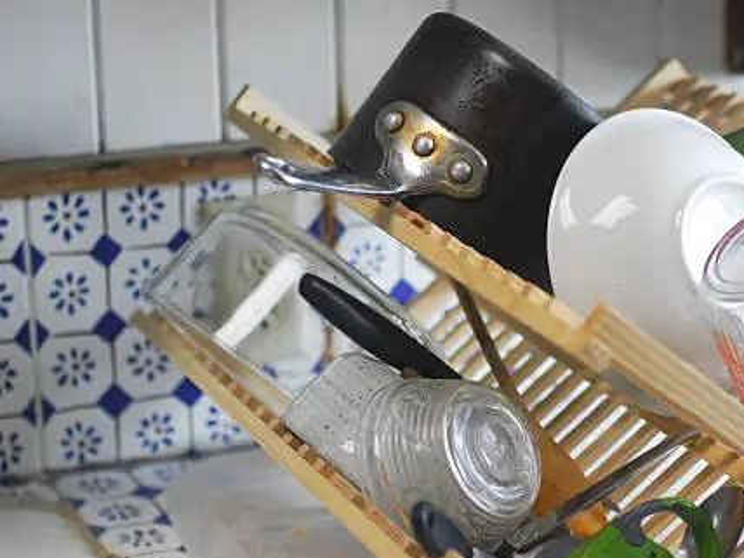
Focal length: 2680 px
Input: Please identify which of the white ceramic bowl @ (x=649, y=225) and the clear glass bowl @ (x=263, y=296) is nearest the camera.
Output: the white ceramic bowl
Input: what depth is the black pot at
Report lengths in m. No need to be exact.
Output: 1.6 meters
Input: Say which is more distant from the camera: the surface at (x=435, y=33) or the surface at (x=131, y=289).
Output: the surface at (x=131, y=289)
